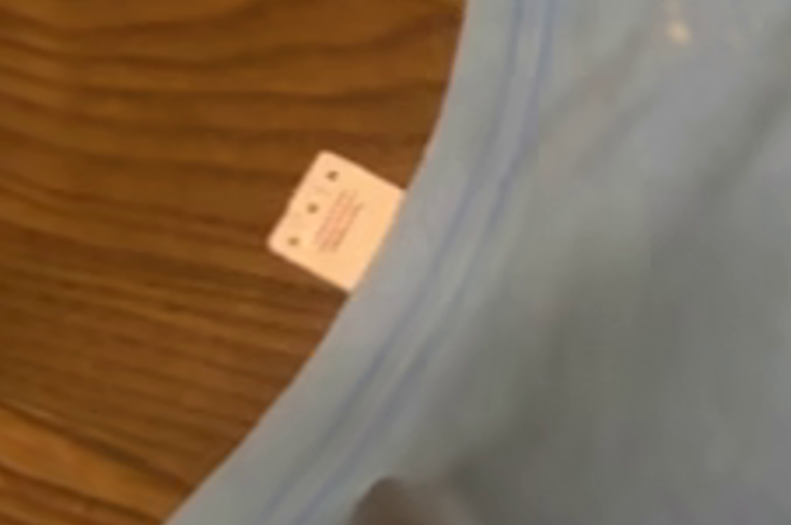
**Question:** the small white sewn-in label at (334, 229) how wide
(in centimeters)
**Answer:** about 2.3 cm

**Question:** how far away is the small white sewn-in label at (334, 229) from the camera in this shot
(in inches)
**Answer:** about 10.3 in

